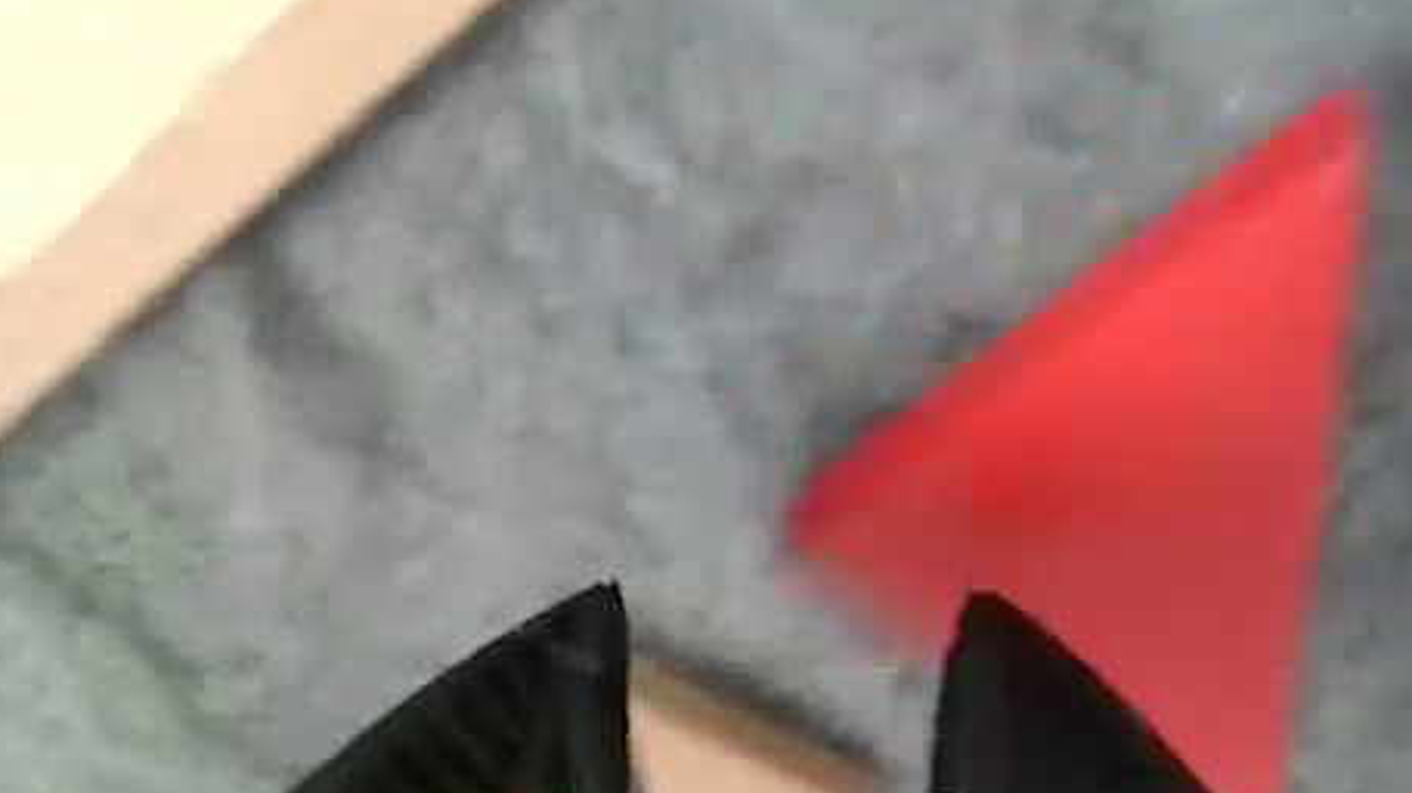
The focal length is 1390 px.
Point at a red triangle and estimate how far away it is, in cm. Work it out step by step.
Location: (1119, 472)
Endpoints: (914, 406), (1331, 469)
Size in pixels = √((1331 - 914)² + (469 - 406)²) = 422 px
Physical size ≈ 4.1 cm
Distance = focal length · physical size / size in pixels = 1390 · 4.1 / 422 = 13.5 cm
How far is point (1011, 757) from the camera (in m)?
0.105
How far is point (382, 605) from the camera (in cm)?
15.2
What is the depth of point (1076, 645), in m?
0.148
